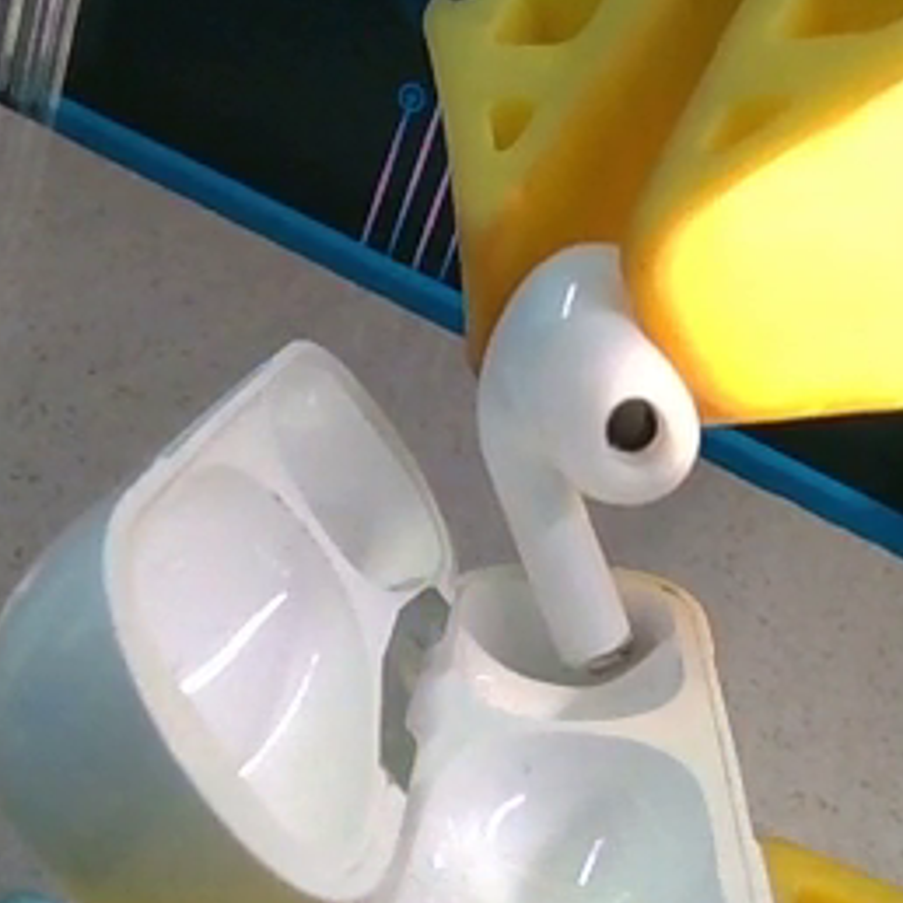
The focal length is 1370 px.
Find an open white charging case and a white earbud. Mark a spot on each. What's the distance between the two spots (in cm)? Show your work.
Open white charging case: at (551, 901), depth ≈ 6.6 cm
White earbud: at (568, 449), depth ≈ 9.1 cm
Difference across the image ≈ 2.2 cm
Depth difference = 9.1 − 6.6 = 2.5 cm
Distance = √(difference across the image² + depth difference²) = √(2.2² + 2.5²) = 3.3 cm
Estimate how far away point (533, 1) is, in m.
0.122
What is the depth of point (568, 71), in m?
0.110
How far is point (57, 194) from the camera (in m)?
0.737
